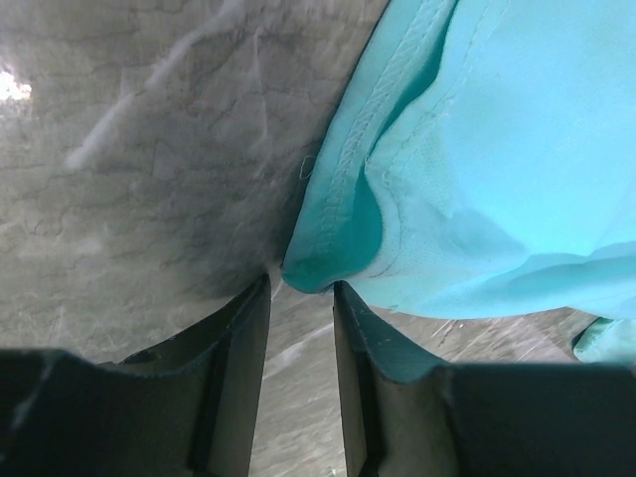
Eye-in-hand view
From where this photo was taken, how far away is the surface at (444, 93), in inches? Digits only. 4.8
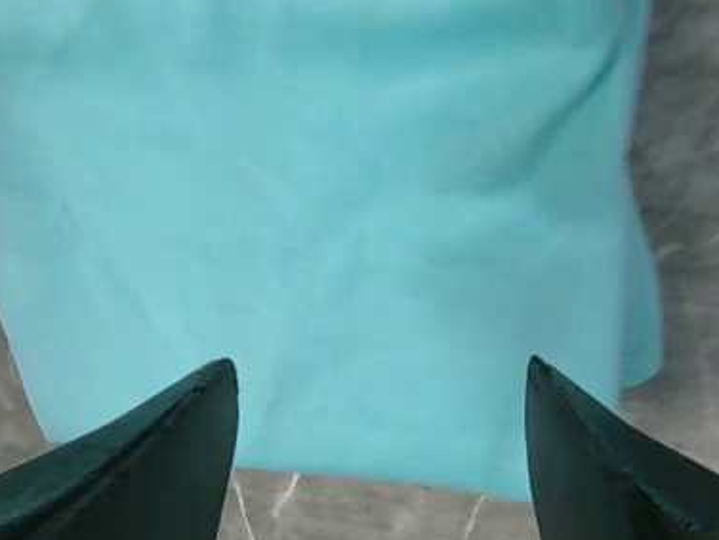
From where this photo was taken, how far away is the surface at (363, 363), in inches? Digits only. 8.7
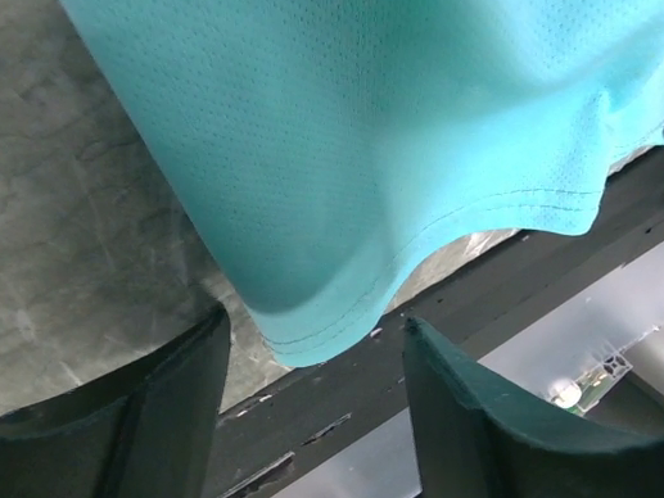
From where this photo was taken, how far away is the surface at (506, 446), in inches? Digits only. 2.3
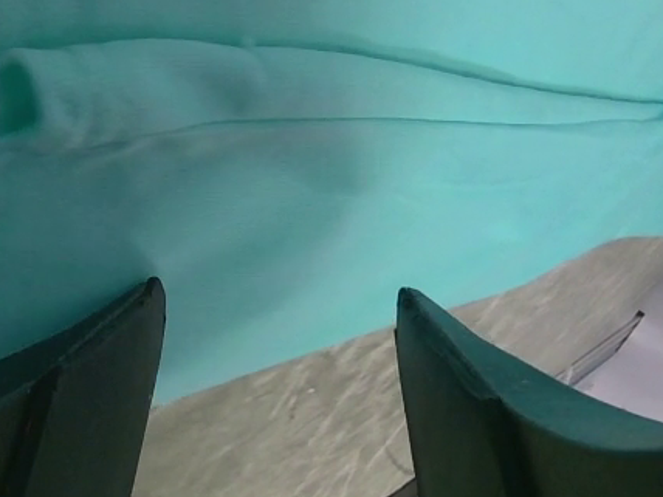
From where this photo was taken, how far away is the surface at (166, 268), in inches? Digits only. 6.0
